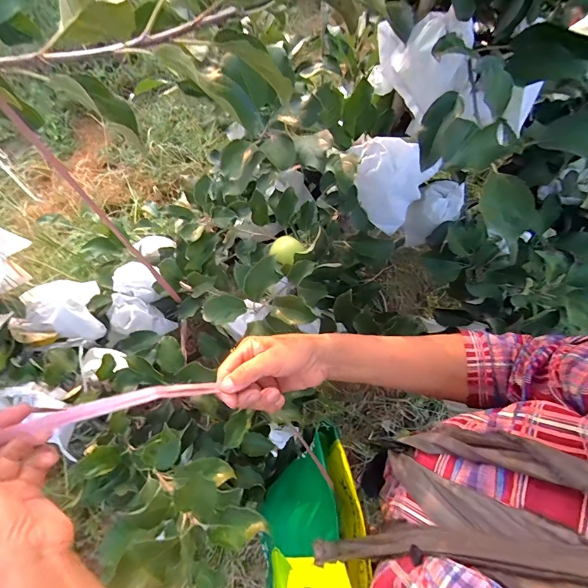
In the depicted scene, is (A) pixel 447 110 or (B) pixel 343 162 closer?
(A) pixel 447 110

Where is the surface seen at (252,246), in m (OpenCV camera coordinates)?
(-0.068, -0.077, 0.579)

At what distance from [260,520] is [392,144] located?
0.473 metres

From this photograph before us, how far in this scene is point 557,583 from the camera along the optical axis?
18.7 centimetres

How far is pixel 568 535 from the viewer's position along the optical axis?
0.204 meters

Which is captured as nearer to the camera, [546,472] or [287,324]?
[546,472]

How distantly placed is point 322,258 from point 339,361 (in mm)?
237

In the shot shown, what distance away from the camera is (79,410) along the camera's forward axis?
0.296 metres

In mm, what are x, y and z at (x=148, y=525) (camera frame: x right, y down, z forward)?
(-157, 250, 381)

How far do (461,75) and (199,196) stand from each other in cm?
40.3

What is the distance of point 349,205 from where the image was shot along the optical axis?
0.531 metres

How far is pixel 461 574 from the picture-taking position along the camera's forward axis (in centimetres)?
22.3

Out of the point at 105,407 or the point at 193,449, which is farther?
the point at 193,449

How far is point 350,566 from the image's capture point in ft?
1.242

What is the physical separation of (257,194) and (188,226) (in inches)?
5.05

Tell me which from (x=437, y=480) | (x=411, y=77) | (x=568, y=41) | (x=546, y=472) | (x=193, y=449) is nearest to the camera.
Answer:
(x=546, y=472)

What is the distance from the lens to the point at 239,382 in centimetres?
35.5

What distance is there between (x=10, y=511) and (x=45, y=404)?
11.56 inches

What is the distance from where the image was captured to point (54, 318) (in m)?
0.562

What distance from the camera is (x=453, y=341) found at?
387mm

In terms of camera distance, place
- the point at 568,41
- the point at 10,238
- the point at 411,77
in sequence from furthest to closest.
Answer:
the point at 10,238 → the point at 411,77 → the point at 568,41

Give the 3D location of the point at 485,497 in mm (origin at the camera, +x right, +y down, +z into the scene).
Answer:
(133, 142, 246)

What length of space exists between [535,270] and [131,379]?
640 mm
